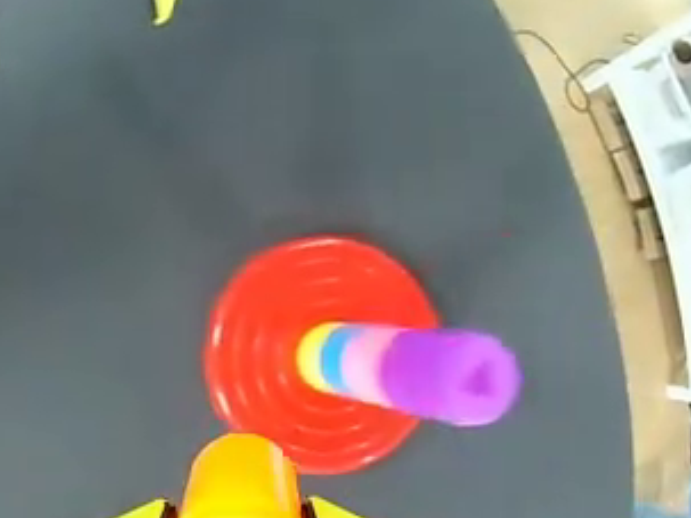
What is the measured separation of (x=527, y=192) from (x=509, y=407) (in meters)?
0.19

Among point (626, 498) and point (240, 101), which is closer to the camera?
point (240, 101)

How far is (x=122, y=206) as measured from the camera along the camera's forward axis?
1.059 ft

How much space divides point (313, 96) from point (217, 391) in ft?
0.78

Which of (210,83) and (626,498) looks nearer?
(210,83)

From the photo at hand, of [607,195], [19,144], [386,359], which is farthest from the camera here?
[607,195]

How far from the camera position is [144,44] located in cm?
34.4

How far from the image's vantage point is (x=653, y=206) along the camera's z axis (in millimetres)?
1357

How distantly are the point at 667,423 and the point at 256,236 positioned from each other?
1.70 meters

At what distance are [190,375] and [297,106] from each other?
0.727ft

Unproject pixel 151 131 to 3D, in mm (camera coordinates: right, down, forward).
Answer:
(-141, -101, 336)

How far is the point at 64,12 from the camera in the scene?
1.081 ft

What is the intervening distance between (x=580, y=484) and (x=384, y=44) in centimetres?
44.4

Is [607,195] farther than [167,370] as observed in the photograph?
Yes

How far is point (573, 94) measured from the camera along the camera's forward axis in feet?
4.67

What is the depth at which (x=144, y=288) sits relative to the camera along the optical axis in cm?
31.9

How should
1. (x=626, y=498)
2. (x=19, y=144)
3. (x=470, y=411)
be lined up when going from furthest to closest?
(x=626, y=498) > (x=19, y=144) > (x=470, y=411)

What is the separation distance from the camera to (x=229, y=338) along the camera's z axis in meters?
0.31

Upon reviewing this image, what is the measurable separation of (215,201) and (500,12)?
36.1cm

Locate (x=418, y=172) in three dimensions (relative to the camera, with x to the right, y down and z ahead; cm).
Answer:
(6.1, -7.1, 38.9)

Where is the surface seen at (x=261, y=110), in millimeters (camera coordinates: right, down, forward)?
(-62, -117, 361)

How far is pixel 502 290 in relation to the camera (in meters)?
0.40

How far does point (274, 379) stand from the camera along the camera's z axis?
0.31m
